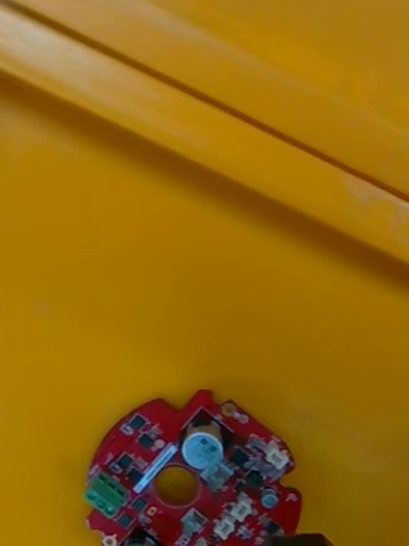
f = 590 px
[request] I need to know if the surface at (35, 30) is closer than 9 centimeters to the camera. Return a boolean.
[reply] false
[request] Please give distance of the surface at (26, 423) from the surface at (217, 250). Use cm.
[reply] 11.2 centimeters
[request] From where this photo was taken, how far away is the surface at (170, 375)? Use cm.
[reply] 25.0 centimeters
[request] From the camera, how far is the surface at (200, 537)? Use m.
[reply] 0.255 meters
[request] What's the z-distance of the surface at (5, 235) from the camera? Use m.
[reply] 0.229 meters
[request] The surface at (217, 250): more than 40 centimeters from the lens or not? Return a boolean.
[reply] false
